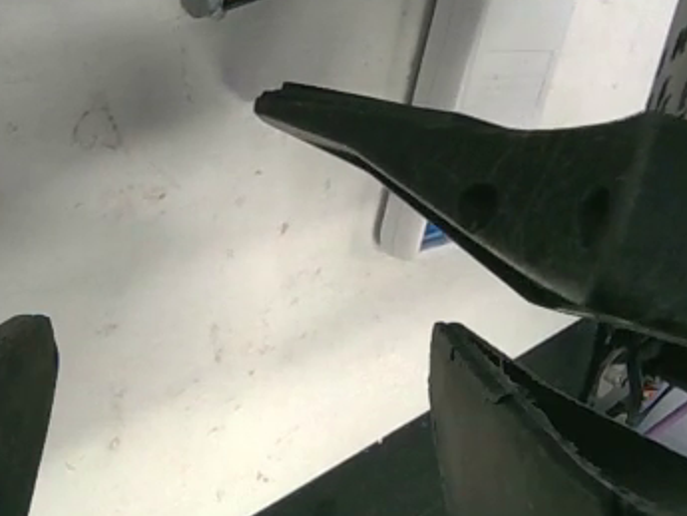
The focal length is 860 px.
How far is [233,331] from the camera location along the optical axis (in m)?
0.237

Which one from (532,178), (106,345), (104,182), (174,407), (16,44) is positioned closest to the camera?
(532,178)

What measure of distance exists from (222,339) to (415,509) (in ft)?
0.594

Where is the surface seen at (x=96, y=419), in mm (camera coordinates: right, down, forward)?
(-61, 40, 210)

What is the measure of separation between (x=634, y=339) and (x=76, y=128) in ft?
1.316

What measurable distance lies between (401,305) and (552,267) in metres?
0.186

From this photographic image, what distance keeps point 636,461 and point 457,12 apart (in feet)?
0.550

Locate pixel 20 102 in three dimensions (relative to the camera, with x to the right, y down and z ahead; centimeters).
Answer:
(-6.1, -3.0, 15.8)

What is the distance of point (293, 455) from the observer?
287 mm

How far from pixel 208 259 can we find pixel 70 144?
5.5 cm

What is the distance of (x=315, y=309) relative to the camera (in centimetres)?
26.1

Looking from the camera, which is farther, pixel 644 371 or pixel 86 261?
pixel 644 371

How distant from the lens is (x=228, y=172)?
0.685 feet

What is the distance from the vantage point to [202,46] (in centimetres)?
18.6

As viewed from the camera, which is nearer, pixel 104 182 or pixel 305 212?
pixel 104 182

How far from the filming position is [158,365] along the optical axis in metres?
0.219

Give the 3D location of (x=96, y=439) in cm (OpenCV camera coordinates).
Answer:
(-6.2, 4.6, 21.3)

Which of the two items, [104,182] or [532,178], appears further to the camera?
[104,182]

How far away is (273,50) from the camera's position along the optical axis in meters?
0.203

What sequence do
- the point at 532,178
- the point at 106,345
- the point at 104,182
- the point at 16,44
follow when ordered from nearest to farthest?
the point at 532,178 → the point at 16,44 → the point at 104,182 → the point at 106,345

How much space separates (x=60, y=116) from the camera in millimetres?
166

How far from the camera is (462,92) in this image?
239 mm

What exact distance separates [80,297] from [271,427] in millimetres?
99
